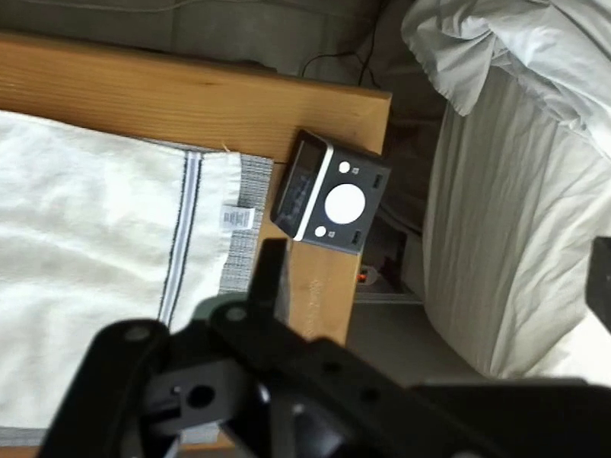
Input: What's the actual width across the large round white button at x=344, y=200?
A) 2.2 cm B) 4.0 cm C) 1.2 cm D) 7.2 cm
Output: B
